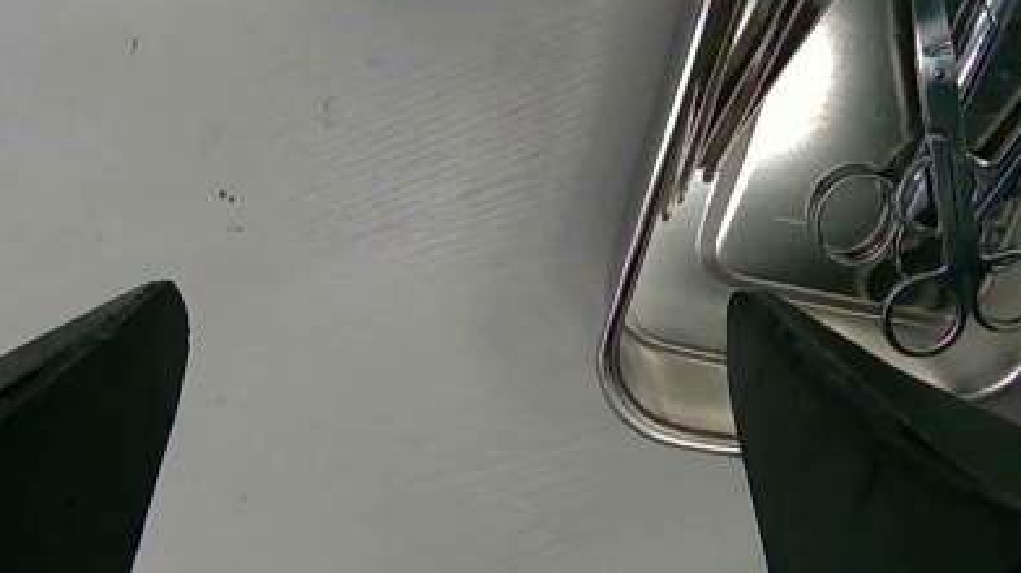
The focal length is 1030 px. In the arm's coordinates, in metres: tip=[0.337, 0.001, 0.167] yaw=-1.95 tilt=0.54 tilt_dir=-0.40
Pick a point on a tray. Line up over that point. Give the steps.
Tray: pixel (668, 337)
Going straight down, the gripper lands at: (476, 73)
Gap right in the image ≈ 0.060 m
Gap up in the image ≈ -0.085 m
Image right, in the arm's axes = (cos(yaw), sin(yaw)) = (cos(-1.95), sin(-1.95)) = (-0.370, -0.929)
Image up, in the arm's axes = (-sin(yaw), cos(yaw)) = (0.929, -0.370)
Move = gap right × image right + gap up × image up = 0.060 × (-0.370, -0.929) + (-0.085) × (0.929, -0.370) = (-0.101, -0.024) m
Target = tip + move = (0.337, 0.001) + (-0.101, -0.024) = (0.236, -0.023) m
Distance to move = √((-0.101)² + (-0.024)²) = 0.104 m
Lined up to begin with (within 0.02 m)? 0.104 ≥ 0.02, so no
